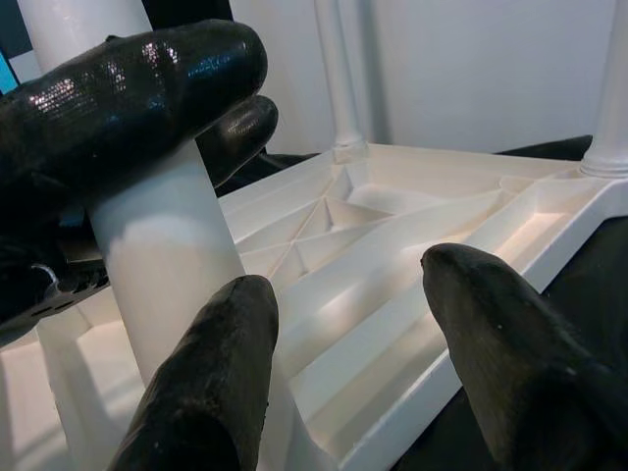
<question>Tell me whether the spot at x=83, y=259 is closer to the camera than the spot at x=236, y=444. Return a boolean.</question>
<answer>false</answer>
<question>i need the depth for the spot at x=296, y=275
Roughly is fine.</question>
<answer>0.33 m</answer>
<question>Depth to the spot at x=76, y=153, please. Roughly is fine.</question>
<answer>0.08 m</answer>
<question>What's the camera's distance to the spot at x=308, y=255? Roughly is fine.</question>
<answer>0.35 m</answer>
